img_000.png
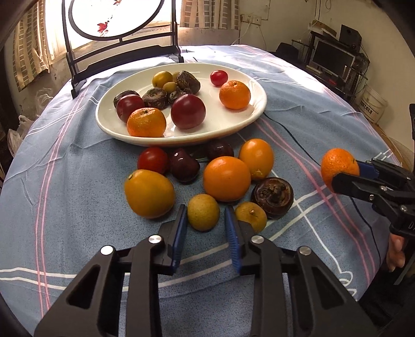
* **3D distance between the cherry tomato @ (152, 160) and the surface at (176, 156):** 22 mm
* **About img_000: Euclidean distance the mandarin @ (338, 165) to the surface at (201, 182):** 127 mm
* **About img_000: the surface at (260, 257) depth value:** 65 mm
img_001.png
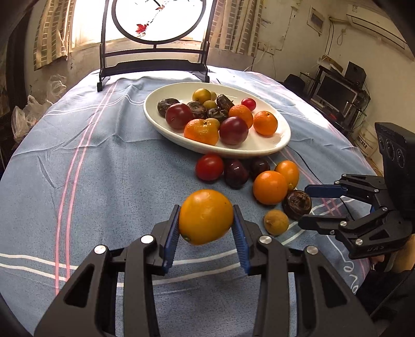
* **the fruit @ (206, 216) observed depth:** 96 mm
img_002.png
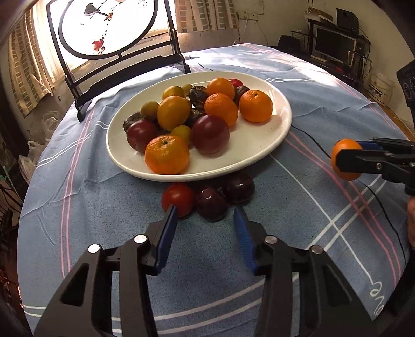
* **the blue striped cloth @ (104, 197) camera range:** 160 mm
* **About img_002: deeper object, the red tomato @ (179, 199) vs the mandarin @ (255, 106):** the mandarin
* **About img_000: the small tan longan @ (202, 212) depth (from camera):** 111 mm
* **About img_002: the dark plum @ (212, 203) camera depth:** 122 mm
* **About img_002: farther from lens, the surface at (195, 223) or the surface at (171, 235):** the surface at (195, 223)
